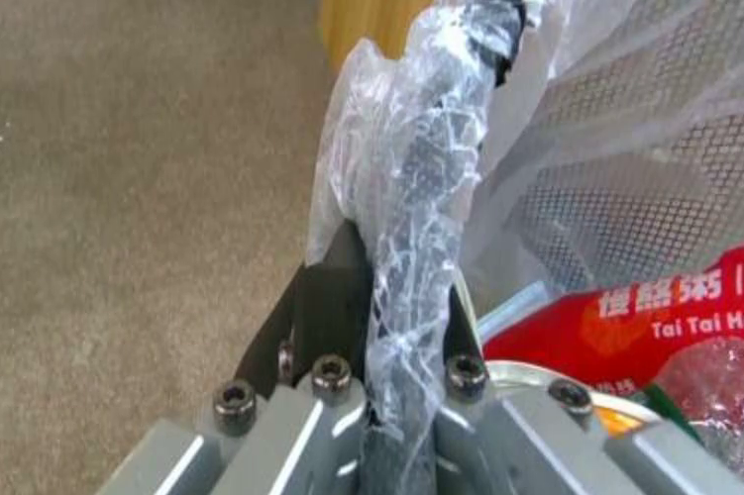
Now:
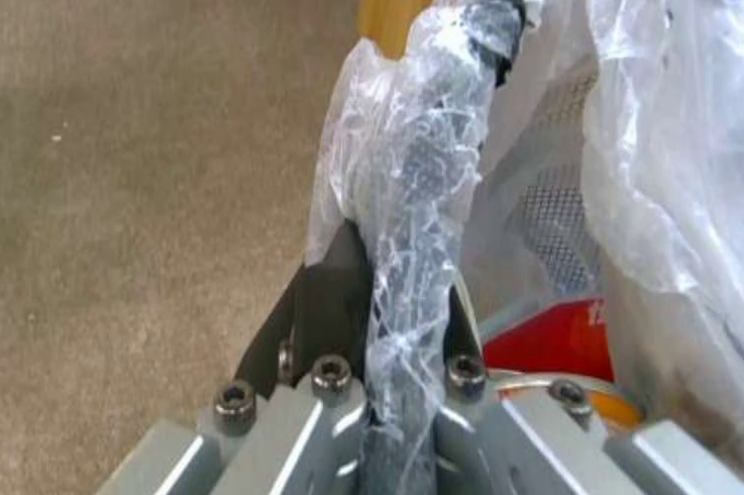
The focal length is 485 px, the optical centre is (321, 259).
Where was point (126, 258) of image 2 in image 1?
[71, 265]
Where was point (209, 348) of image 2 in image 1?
[159, 359]
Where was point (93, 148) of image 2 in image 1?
[38, 149]
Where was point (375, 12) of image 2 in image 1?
[336, 12]
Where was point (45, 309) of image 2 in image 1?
out of view
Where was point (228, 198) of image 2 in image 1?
[182, 201]
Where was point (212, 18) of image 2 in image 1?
[168, 16]
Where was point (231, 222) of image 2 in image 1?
[184, 226]
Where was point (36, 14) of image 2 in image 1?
out of view
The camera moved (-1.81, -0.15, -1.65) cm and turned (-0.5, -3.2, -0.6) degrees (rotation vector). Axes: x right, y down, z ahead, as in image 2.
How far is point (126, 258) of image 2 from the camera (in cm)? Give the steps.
Match in image 1: (71, 265)
Lens distortion: small
With the camera's turn undone = (71, 265) rotated by (0.5, 3.2, 0.6) degrees = (104, 258)
Parallax in x = 104 - 126 = -22 px
Pixels from centre = 104 - 321 = -217 px
Depth = (focal length * move right - pixels from centre * move ahead) / parallax = (485 * (-1.81) - (-217) * (-1.65)) / (-22) = (-877.85 - 358.05) / (-22) = -1235.9 / (-22) = 56.2 cm
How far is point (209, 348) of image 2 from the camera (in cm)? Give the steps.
Match in image 1: (159, 359)
Lens distortion: small, but non-square pixels can throw off triangulation
Depth ≈ 51.6 cm
